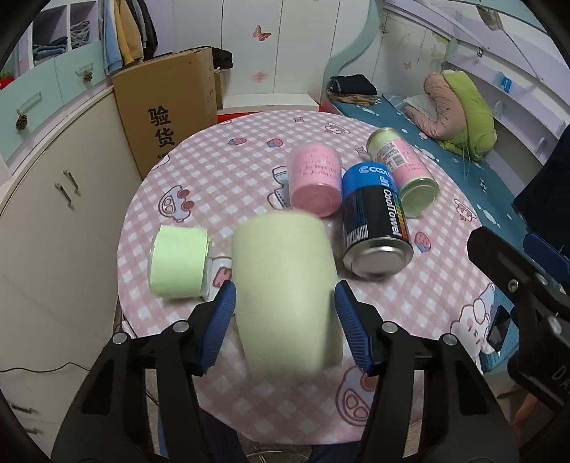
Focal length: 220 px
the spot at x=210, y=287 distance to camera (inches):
7.5
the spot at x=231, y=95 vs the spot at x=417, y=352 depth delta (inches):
52.2
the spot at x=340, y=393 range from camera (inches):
5.4
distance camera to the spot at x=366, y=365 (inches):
2.5
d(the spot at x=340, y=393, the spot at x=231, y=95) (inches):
68.7
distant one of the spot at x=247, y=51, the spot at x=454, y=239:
spot at x=247, y=51
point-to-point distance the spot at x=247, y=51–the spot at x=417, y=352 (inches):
67.9
